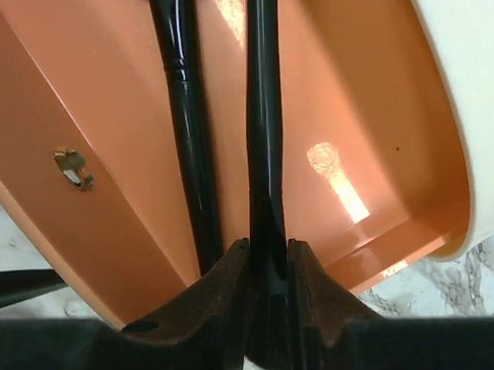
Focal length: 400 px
Need the left-right offset of the thin brush at (264, 268) wrt the fingertips. I need it in m.
Answer:
Left by 0.003 metres
